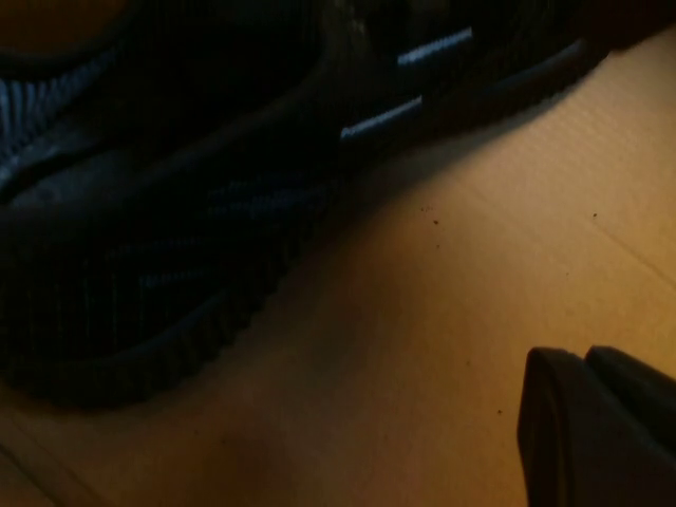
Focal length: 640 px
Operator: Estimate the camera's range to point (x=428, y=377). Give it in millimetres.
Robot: approximately 209 millimetres
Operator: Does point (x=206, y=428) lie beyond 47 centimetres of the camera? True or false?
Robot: false
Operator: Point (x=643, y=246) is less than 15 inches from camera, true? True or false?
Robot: true
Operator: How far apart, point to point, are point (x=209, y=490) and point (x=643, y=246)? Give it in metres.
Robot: approximately 0.169 metres
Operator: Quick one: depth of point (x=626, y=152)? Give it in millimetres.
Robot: approximately 237 millimetres
